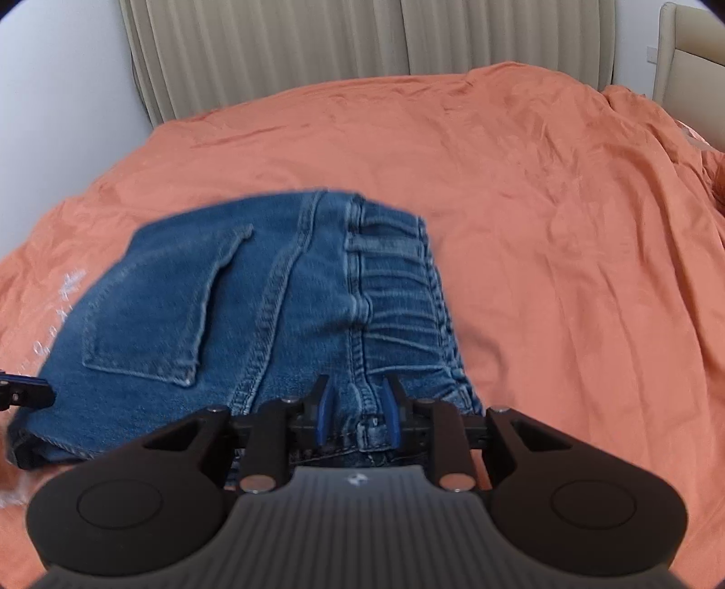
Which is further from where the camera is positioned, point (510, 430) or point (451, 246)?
point (451, 246)

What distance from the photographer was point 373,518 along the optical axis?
0.049 metres

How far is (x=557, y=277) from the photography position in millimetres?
233

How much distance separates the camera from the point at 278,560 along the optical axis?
0.039 m

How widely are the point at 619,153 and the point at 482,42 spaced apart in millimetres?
1290

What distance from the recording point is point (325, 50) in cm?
124.4

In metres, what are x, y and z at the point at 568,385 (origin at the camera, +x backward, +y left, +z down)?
(-0.169, -0.122, 0.045)

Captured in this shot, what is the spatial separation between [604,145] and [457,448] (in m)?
0.630

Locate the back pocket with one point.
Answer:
(168, 299)

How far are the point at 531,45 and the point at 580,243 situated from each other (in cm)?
165.6

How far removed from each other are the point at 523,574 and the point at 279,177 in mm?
464

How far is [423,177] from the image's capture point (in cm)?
38.0

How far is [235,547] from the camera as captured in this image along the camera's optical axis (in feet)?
0.133

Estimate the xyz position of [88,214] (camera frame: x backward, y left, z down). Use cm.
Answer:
(-45.7, 48.7, -16.9)

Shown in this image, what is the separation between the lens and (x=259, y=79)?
1332 millimetres

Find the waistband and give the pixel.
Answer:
(399,290)

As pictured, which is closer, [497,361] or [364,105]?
[497,361]

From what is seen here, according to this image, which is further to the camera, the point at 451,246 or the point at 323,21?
the point at 323,21

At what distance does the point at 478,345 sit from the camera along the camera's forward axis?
203 millimetres
